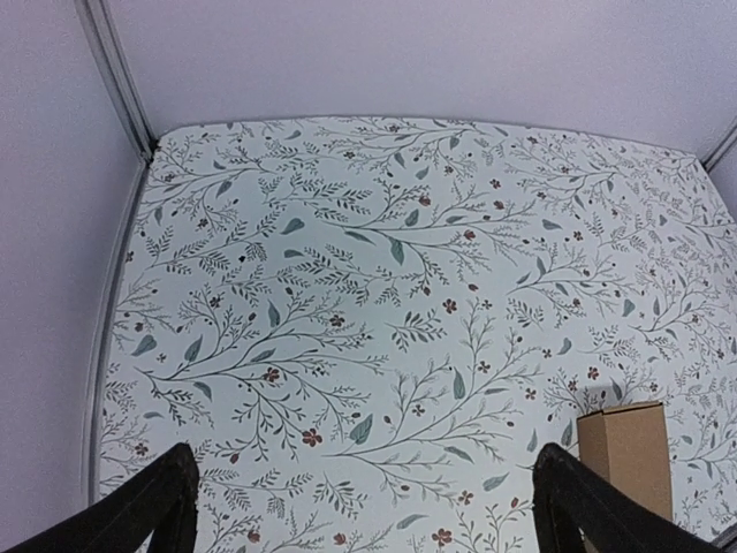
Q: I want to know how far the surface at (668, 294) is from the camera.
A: 47.0 cm
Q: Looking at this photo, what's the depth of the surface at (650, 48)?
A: 45.7 cm
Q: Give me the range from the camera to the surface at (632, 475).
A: 29.9 cm
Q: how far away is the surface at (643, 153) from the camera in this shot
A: 62.8 cm
